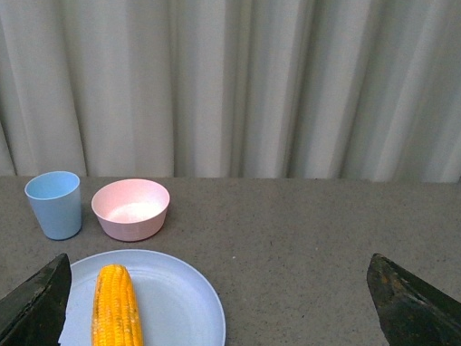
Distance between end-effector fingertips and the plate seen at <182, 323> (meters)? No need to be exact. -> Roughly 0.33 m.
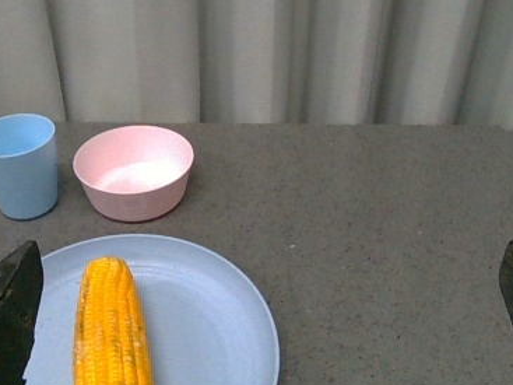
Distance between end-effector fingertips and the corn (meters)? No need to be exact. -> Roughly 0.29 m.
